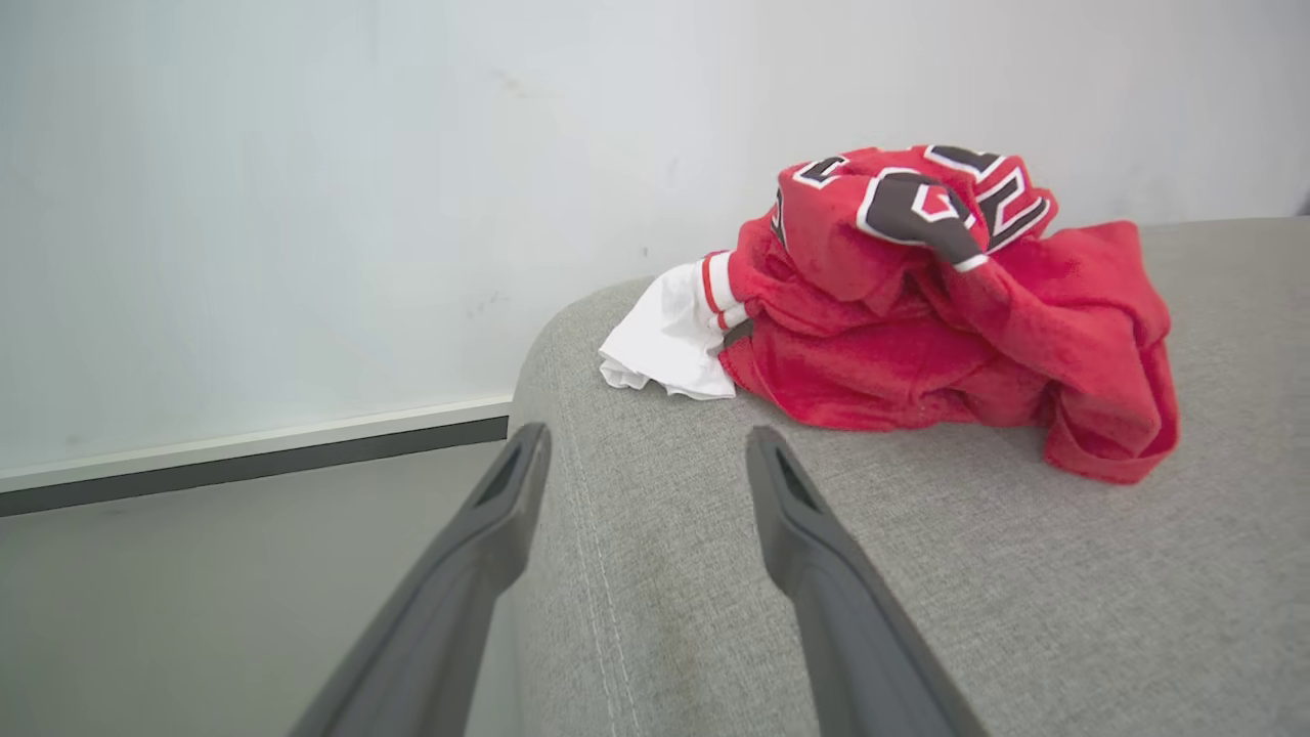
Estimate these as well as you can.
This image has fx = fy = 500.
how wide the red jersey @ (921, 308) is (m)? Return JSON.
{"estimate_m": 0.093}
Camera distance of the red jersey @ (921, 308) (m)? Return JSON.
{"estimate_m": 0.175}
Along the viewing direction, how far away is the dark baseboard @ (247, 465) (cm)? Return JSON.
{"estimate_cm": 60.9}
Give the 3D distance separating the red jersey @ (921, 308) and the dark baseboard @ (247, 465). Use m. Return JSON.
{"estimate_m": 0.747}
